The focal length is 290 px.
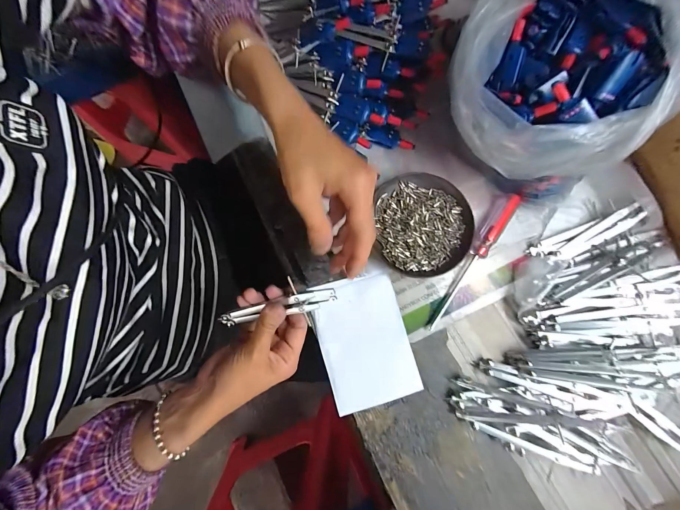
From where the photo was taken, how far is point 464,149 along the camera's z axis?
0.35m

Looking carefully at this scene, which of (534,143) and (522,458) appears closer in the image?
(534,143)

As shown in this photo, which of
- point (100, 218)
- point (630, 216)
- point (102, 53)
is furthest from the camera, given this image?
point (102, 53)

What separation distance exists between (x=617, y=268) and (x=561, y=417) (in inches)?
6.36

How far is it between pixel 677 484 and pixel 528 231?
0.29m

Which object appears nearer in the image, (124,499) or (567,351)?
(124,499)

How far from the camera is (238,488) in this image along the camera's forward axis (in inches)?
34.89

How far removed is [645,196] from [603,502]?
320 mm

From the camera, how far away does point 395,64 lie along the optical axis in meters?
0.33

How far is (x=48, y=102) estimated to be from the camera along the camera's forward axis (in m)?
0.20

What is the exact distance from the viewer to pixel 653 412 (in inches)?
11.66

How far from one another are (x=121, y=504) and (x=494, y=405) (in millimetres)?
357

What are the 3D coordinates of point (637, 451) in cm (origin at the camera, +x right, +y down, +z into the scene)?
(30.9, 20.5, 30.6)

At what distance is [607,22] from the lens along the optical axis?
25.0 cm

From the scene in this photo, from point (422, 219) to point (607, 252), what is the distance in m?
0.21

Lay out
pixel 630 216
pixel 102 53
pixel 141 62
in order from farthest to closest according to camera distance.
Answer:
pixel 102 53 > pixel 630 216 > pixel 141 62

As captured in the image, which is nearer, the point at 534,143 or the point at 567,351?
the point at 534,143

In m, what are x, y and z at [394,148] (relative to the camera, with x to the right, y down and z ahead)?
(0.066, -0.128, 0.354)

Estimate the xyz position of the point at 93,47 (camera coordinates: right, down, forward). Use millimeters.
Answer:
(-403, -340, 483)

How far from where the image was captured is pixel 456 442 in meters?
0.31

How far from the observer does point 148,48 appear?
0.886ft

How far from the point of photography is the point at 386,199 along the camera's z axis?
336 mm

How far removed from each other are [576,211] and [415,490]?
0.35 meters
